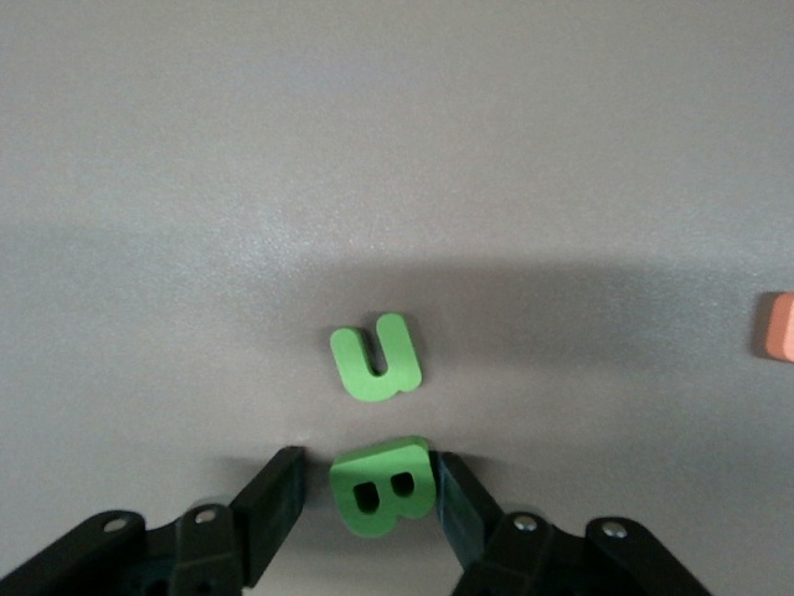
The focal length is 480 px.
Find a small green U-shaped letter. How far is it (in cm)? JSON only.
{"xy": [367, 385], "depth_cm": 14.4}
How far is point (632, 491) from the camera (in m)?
0.148
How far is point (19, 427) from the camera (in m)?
0.158
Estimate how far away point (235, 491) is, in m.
0.155
